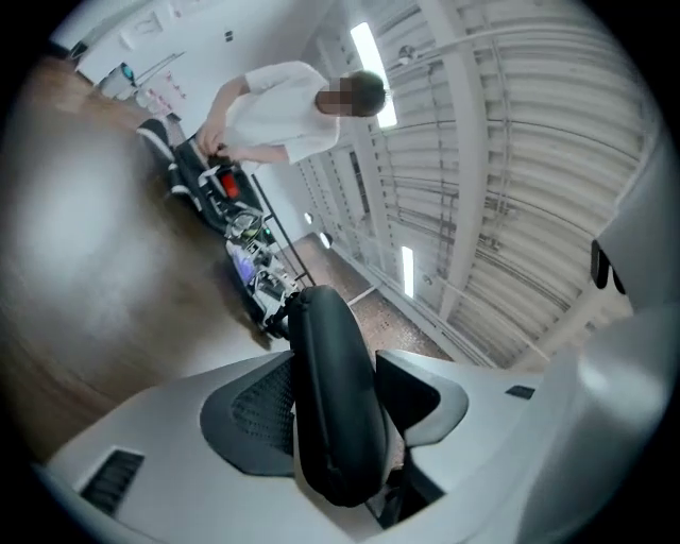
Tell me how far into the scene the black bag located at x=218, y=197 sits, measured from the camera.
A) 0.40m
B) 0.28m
A)
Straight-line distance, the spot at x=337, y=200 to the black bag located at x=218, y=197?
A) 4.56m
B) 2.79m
A)
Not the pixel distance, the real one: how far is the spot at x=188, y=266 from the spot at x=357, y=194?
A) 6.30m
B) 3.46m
B)
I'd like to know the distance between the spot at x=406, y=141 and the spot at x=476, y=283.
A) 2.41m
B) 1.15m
A)
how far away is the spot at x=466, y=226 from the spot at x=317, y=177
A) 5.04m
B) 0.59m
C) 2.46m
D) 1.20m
A)
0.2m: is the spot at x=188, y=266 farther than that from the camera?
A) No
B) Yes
B)
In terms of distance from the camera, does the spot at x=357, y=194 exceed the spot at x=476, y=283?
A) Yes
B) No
A)
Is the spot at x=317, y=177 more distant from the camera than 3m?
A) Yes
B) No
A)
